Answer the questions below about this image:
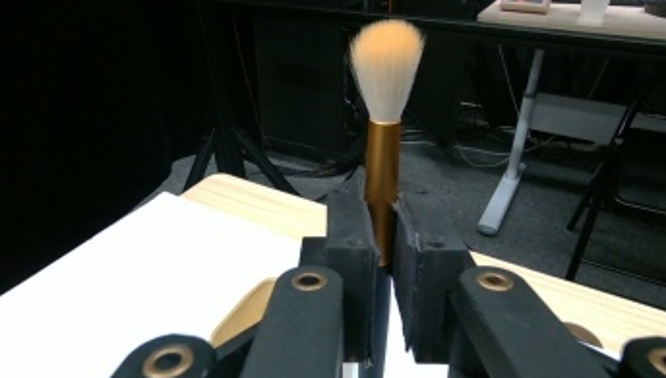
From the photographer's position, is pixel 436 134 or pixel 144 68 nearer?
pixel 144 68

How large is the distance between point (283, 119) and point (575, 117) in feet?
3.67

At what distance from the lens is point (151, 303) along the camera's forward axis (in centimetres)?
44.8

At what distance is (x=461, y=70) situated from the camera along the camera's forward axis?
163.1 centimetres

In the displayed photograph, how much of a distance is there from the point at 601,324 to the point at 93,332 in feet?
1.67

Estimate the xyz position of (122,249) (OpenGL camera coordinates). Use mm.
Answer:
(-259, -74, -522)

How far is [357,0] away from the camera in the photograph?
1.85 metres

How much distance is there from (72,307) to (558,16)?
1.18 m

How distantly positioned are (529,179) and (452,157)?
0.35m

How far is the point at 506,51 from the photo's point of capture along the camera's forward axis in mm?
1713

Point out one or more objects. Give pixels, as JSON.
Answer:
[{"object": "make-up brush", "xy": [382, 132]}]

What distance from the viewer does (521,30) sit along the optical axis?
0.92m

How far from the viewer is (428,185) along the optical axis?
69.38 inches

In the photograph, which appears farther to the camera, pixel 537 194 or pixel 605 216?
pixel 537 194

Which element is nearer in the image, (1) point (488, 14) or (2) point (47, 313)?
(2) point (47, 313)

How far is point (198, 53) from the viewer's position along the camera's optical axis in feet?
4.66

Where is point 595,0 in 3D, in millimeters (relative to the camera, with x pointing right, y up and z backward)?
(625, 448, -984)

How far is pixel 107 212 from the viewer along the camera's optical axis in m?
1.36
